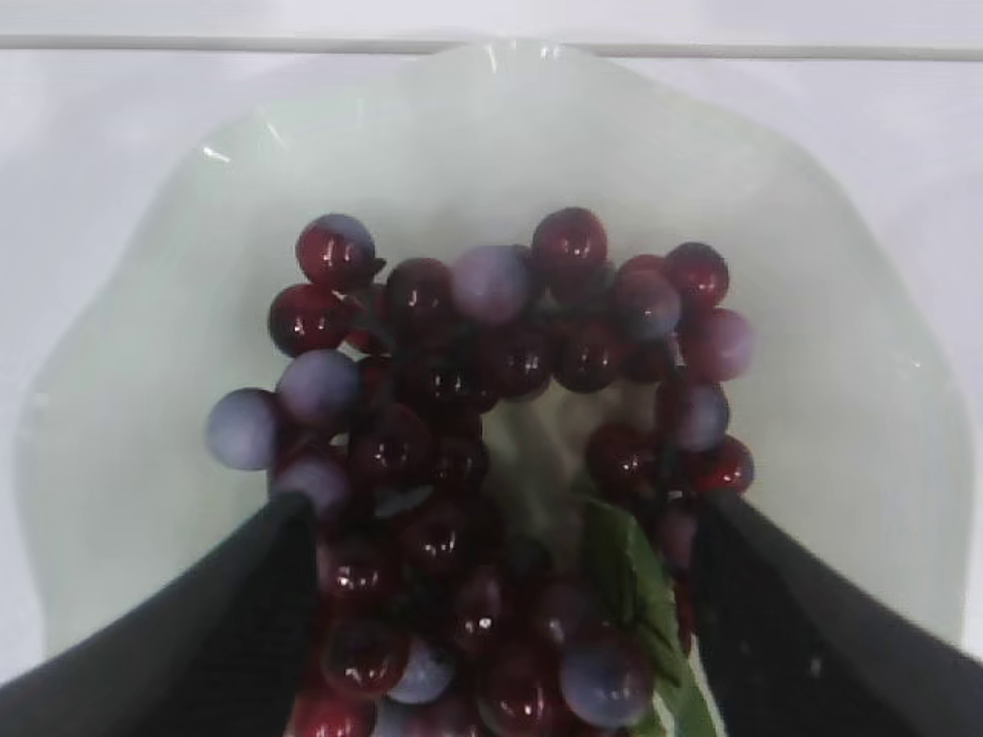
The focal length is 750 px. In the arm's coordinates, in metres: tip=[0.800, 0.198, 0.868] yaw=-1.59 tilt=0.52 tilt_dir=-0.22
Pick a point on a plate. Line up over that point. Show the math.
Plate: pixel (139, 384)
Spot straight below the gripper: (480, 517)
Gap right in the picture ≈ -0.091 m
Gap up in the picture ≈ 0.032 m
Picture right, in the arm's axes = (cos(yaw), sin(yaw)) = (cos(-1.59), sin(-1.59)) = (-0.019, -1.000)
Picture up, in the arm's axes = (-sin(yaw), cos(yaw)) = (1.000, -0.019)
Move = gap right · picture right + gap up · picture up = -0.091 · (-0.019, -1.000) + 0.032 · (1.000, -0.019) = (0.034, 0.090) m
New position = tip + move = (0.800, 0.198) + (0.034, 0.090) = (0.834, 0.288) m
Length of the move = √(0.034² + 0.090²) = 0.096 m
Lined up before the move (within 0.02 m)? 0.096 ≥ 0.02, so no
